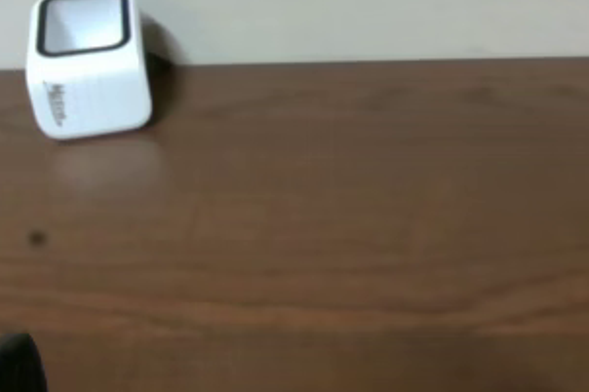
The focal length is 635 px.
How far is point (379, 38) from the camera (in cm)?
60.7
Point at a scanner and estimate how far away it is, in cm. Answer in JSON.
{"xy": [88, 61], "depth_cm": 47.9}
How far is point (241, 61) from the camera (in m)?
0.625
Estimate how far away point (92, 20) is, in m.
0.518
